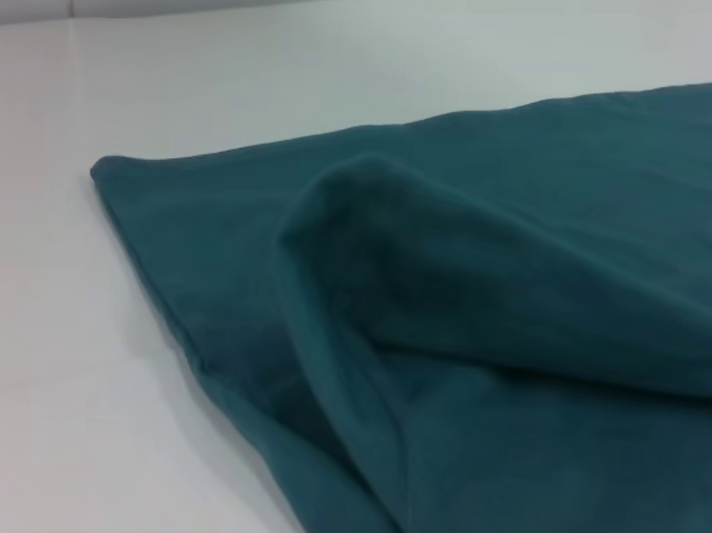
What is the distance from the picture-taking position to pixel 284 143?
1.753 ft

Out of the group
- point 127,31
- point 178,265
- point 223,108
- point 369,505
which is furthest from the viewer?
point 127,31

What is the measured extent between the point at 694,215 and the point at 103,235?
0.32m

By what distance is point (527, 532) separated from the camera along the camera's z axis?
0.26 meters

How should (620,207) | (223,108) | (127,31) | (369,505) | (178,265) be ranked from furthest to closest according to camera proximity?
(127,31) > (223,108) > (620,207) > (178,265) > (369,505)

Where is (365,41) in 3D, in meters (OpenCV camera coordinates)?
(0.008, -0.210, 0.751)

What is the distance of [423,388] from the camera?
0.31 m

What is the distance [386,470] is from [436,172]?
0.26m

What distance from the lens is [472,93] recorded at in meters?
0.63

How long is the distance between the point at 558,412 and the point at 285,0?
2.266 feet

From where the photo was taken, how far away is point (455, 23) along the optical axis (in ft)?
2.65

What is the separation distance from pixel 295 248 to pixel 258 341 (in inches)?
2.31

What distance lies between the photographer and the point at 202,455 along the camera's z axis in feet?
0.94

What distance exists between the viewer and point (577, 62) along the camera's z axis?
27.45 inches

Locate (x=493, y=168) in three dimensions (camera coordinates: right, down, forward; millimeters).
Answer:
(85, -61, 502)

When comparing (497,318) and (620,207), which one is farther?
(620,207)

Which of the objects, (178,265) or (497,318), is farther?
(178,265)

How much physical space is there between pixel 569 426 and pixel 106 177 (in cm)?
30.9

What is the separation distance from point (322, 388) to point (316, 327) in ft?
0.07

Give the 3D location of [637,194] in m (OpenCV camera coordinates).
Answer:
(0.162, -0.042, 0.473)

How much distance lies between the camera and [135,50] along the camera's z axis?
72.0 centimetres

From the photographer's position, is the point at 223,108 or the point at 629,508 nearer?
the point at 629,508

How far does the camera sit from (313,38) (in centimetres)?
75.9
